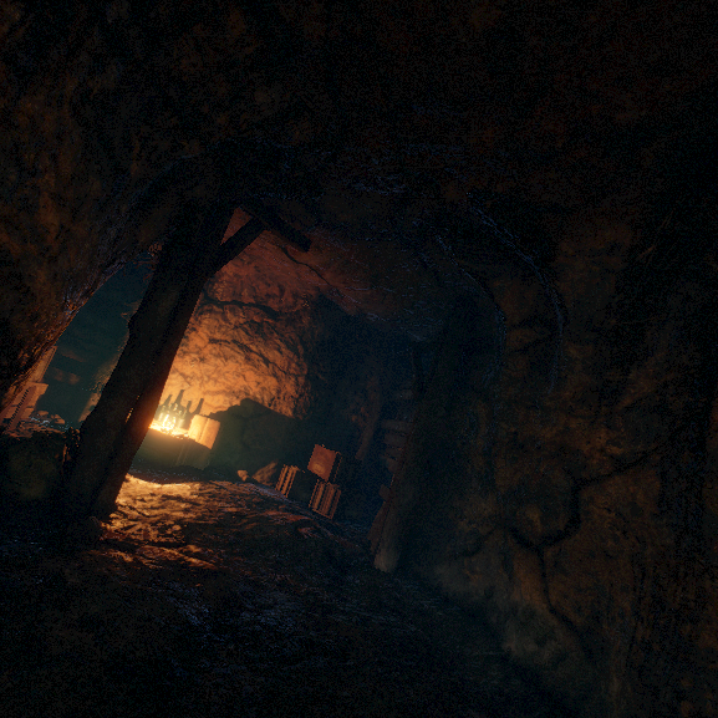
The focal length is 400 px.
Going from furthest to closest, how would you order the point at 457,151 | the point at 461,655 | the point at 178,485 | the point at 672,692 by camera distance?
the point at 178,485 > the point at 461,655 > the point at 457,151 > the point at 672,692

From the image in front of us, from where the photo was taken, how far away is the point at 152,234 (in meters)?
4.36

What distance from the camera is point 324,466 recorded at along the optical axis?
27.2 feet

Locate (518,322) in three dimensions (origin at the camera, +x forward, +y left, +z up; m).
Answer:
(5.08, -2.01, 0.45)

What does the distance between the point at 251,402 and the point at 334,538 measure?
4.22m

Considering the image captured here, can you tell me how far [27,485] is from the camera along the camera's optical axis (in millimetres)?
3874

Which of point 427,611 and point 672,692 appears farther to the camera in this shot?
point 427,611

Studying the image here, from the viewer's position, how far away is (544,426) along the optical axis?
4.39 m

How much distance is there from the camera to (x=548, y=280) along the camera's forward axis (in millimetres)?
4338

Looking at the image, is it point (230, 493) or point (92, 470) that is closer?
point (92, 470)

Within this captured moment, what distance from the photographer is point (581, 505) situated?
12.5ft

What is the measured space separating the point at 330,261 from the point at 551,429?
445cm

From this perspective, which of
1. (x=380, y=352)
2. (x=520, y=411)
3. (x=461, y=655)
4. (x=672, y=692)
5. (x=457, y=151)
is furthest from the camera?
(x=380, y=352)

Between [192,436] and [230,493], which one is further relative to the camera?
[192,436]

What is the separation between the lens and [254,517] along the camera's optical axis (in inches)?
229

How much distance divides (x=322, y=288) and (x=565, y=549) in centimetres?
660

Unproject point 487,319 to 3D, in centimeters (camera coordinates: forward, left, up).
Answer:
(670, -213, 66)

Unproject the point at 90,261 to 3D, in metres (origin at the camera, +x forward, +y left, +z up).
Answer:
(3.49, 2.36, 0.85)

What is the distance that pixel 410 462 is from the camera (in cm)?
629

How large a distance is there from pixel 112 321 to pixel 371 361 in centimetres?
618

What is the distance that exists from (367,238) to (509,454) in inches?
141

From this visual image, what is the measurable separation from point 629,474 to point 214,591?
12.5 ft

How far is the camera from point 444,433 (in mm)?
7125
